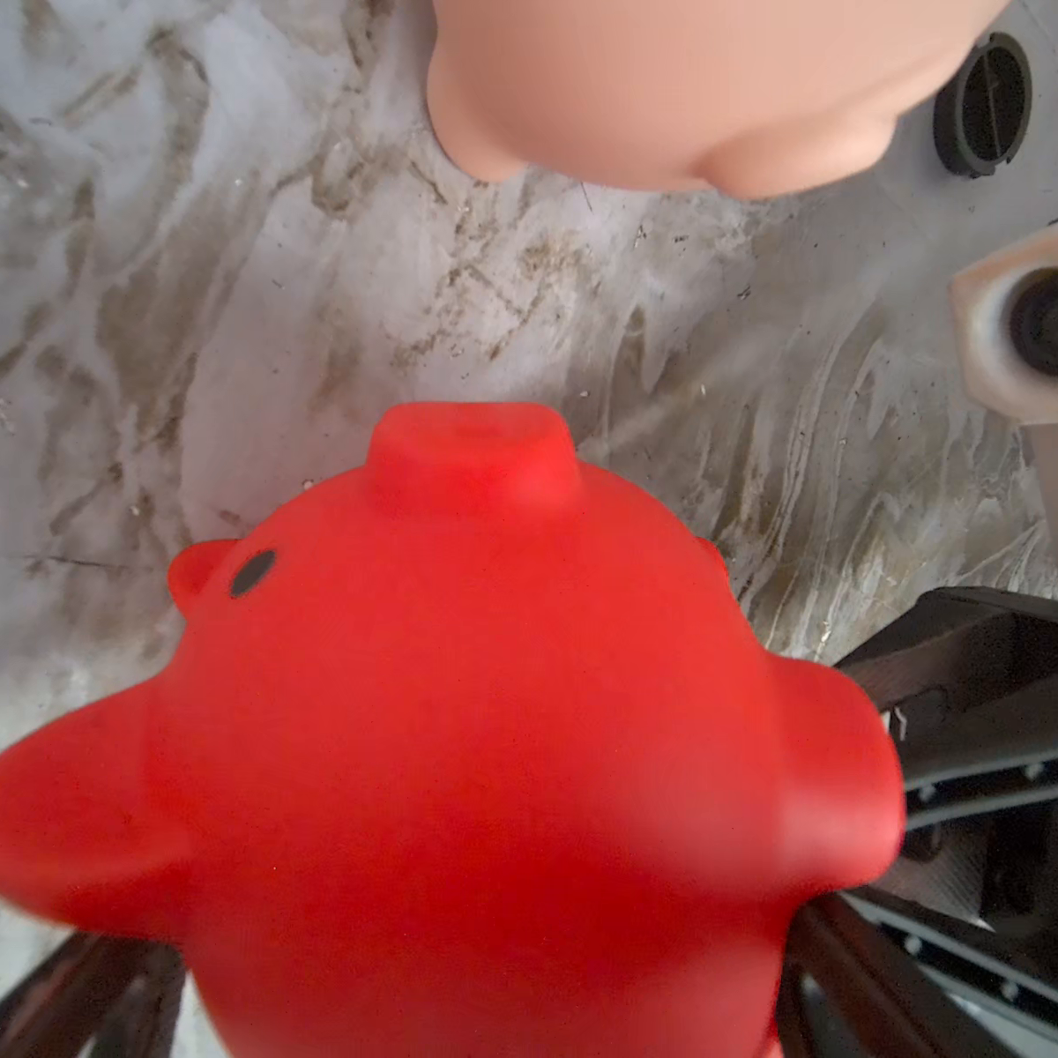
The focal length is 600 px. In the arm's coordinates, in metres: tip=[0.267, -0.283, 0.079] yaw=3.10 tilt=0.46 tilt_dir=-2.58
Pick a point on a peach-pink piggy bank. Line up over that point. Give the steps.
Peach-pink piggy bank: pixel (749, 97)
Going straight down, the gripper lands at: (381, 699)
Offset right in the picture ≈ 0.040 m
Offset up in the picture ≈ 0.109 m
Picture right, in the arm's axes = (cos(yaw), sin(yaw)) = (cos(3.10), sin(3.10)) = (-0.999, 0.042)
Picture up, in the arm's axes = (-sin(yaw), cos(yaw)) = (-0.042, -0.999)
Move = offset right · picture right + offset up · picture up = 0.040 · (-0.999, 0.042) + 0.109 · (-0.042, -0.999) = (-0.045, -0.107) m
Goal = tip + move = (0.267, -0.283) + (-0.045, -0.107) = (0.222, -0.390) m
Distance to move = √((-0.045)² + (-0.107)²) = 0.116 m
Lined up before the move (within 0.02 m)? 0.116 ≥ 0.02, so no
